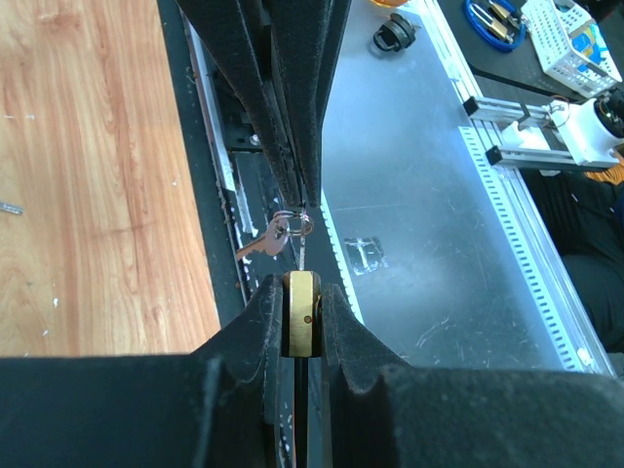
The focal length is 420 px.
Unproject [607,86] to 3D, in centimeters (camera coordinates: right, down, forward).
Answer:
(79.5, -39.7, 113.5)

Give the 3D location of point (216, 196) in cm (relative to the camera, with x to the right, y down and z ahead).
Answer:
(-10.8, -4.3, 47.9)

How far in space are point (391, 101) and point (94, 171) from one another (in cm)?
47.4

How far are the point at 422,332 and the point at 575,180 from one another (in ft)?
2.224

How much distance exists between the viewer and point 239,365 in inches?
2.93

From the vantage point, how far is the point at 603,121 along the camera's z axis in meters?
0.848

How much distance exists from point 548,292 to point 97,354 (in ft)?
2.153

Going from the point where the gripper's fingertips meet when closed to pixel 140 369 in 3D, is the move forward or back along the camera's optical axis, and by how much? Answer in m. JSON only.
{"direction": "back", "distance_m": 0.115}

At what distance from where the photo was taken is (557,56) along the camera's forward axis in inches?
42.70

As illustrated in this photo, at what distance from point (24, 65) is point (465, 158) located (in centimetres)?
63.9

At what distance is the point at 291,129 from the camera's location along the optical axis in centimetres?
12.2

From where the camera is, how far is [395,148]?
650mm

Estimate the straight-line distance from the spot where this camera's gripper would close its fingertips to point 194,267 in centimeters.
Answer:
29.5

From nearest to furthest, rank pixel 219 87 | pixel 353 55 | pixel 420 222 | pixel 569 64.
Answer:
pixel 219 87 < pixel 420 222 < pixel 353 55 < pixel 569 64

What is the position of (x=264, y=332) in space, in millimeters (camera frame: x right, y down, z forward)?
(-11, 22, 94)

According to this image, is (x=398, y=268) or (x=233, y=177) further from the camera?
(x=398, y=268)

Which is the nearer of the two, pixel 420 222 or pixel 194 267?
pixel 194 267

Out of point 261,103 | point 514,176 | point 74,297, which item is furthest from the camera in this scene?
point 514,176

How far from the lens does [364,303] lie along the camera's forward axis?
0.500 metres

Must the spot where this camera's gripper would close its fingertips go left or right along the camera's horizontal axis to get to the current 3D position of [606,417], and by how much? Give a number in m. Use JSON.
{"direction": "right", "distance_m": 0.026}

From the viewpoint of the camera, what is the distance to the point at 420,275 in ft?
1.845

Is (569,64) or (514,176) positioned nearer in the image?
(514,176)

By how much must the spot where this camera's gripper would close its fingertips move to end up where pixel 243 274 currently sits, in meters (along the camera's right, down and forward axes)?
(-0.071, 0.023, 0.302)

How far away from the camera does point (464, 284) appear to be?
1.956 feet

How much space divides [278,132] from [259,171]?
0.394m

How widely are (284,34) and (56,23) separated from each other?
485mm

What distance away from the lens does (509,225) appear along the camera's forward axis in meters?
0.710
